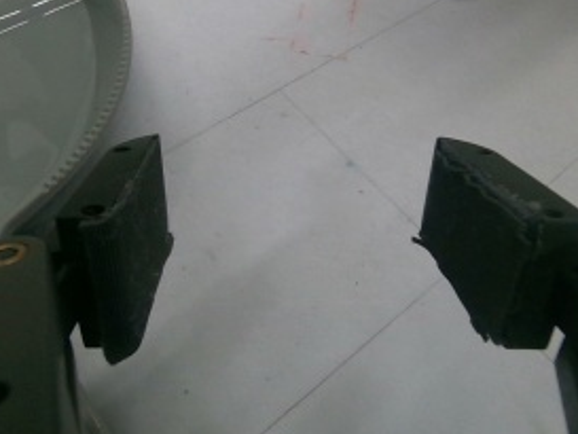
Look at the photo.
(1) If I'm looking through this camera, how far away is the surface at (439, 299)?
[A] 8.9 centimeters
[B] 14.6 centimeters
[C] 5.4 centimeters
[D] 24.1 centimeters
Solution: B
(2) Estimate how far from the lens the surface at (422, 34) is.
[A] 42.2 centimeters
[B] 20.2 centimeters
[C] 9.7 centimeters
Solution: B
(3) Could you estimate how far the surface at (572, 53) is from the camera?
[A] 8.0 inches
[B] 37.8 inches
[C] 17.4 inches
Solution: A
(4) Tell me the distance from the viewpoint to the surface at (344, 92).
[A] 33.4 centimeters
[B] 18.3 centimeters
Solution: B
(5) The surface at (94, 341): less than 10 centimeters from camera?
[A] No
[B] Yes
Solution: B
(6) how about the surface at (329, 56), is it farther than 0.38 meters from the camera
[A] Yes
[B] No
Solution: B
